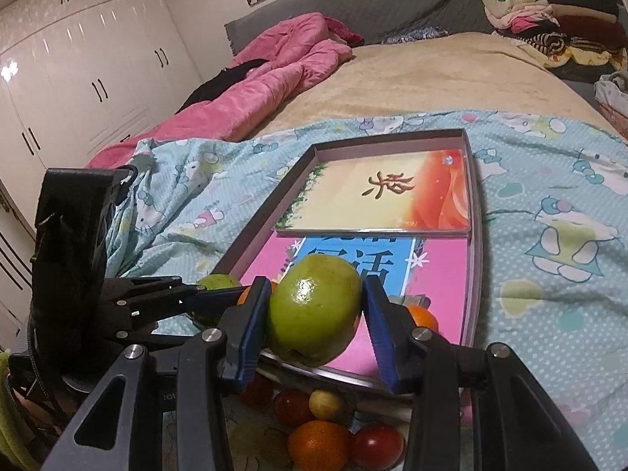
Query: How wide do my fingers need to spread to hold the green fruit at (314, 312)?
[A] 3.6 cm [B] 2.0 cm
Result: A
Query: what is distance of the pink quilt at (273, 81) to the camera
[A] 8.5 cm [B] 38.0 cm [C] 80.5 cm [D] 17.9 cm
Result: C
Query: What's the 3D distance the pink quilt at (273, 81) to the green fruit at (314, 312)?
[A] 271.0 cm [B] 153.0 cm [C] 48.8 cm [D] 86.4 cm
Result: D
